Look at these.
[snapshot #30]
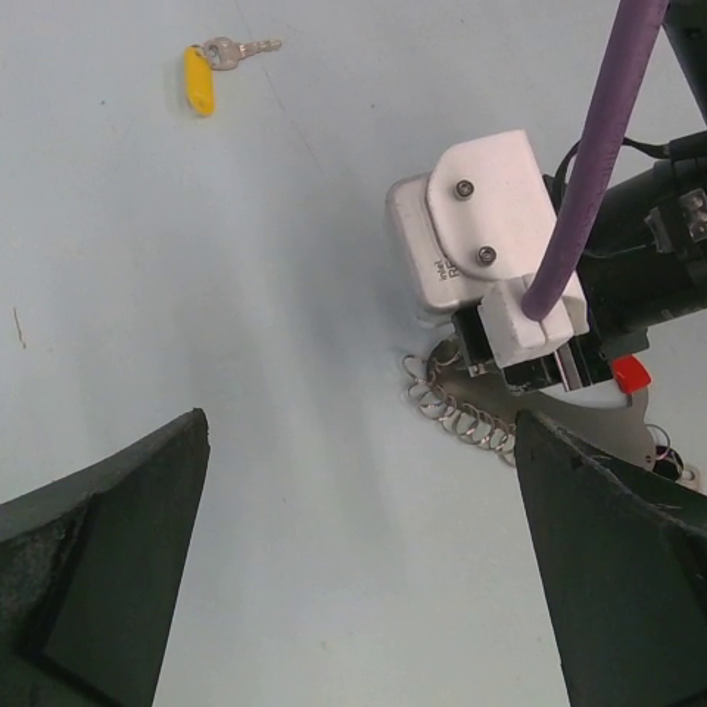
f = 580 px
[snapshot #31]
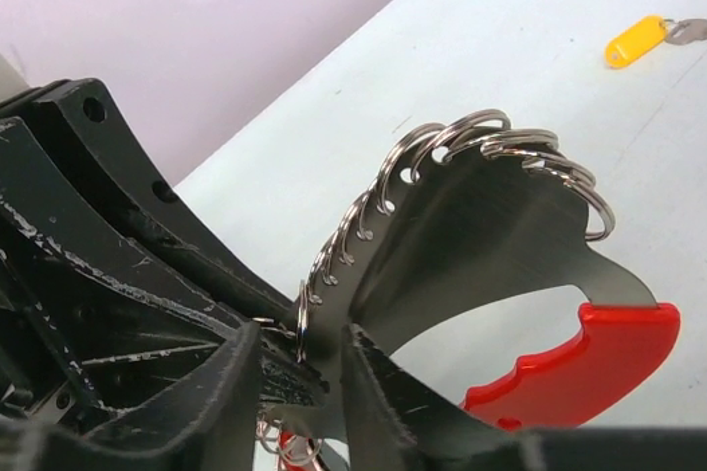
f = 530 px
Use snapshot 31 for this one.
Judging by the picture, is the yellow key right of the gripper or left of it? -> right
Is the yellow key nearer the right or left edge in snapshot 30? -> left
